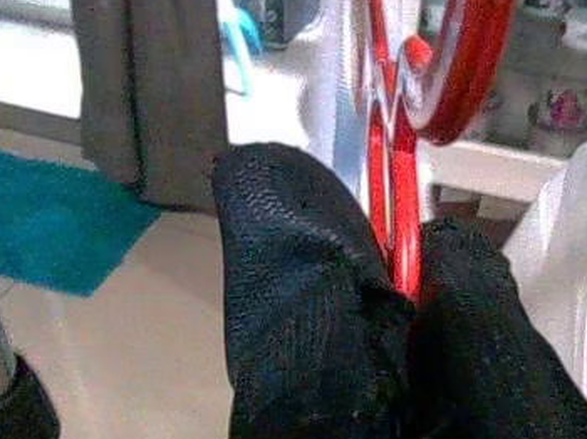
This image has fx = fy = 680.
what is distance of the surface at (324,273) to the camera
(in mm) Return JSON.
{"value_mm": 71}
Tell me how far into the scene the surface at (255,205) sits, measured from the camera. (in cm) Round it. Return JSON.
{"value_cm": 8}
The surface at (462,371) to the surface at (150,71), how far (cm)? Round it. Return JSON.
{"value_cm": 106}
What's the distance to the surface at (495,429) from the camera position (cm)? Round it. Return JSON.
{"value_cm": 6}
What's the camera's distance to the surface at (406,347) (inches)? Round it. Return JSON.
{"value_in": 3}
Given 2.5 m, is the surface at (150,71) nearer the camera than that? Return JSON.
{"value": true}
